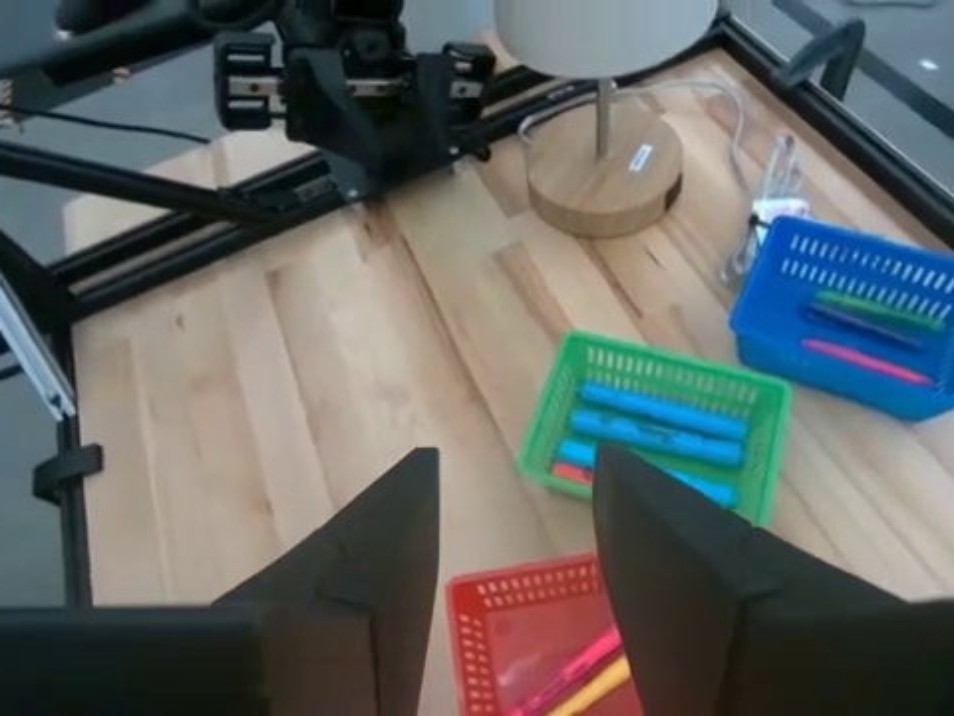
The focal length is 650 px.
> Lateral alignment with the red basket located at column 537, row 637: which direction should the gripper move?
right
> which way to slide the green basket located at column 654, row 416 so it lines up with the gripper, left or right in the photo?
left
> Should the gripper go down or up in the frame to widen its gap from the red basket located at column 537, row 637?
up
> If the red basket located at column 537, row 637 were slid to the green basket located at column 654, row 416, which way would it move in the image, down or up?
up
